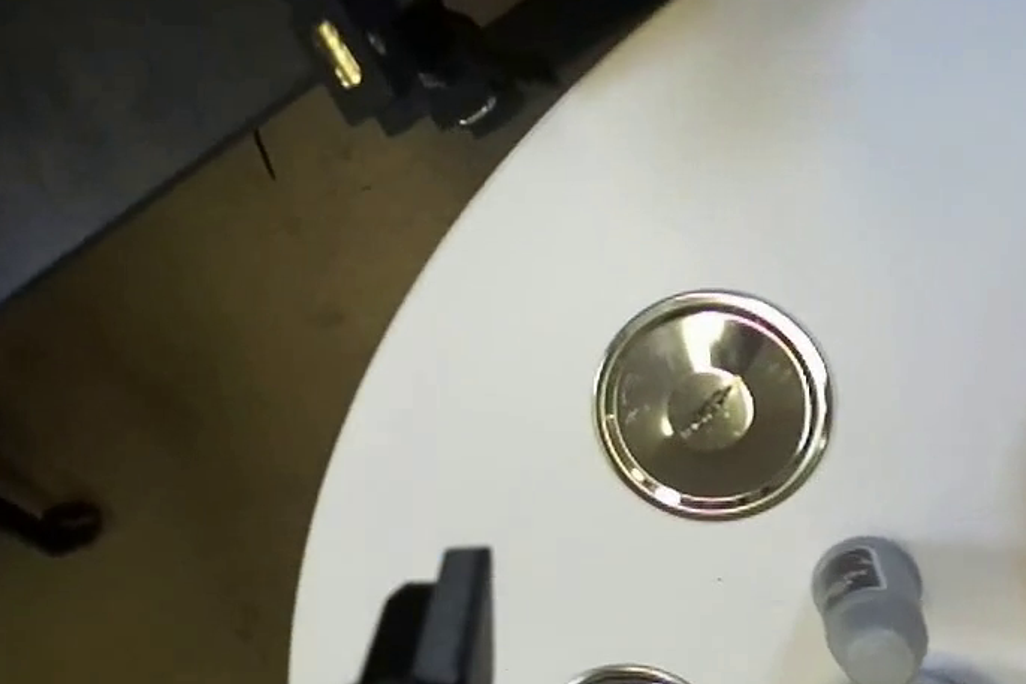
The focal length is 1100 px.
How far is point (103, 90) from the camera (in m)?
0.37
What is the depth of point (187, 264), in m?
1.38
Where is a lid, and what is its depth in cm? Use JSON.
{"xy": [709, 388], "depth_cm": 46.3}
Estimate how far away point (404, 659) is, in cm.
13.1
